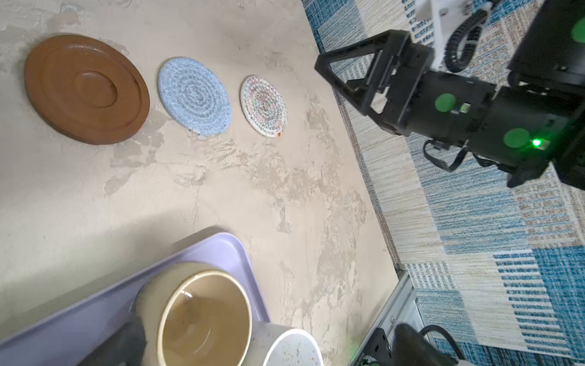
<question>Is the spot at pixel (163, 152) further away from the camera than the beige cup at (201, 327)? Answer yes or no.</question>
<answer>Yes.</answer>
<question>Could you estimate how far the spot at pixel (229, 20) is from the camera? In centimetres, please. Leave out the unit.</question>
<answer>44.5</answer>
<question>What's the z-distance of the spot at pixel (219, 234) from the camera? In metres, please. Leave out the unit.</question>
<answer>0.315</answer>
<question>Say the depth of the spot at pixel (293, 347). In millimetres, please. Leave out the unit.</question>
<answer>284</answer>
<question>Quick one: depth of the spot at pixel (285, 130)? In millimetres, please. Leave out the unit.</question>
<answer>480</answer>
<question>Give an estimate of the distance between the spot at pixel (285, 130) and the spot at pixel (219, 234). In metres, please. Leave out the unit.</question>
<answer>0.238</answer>
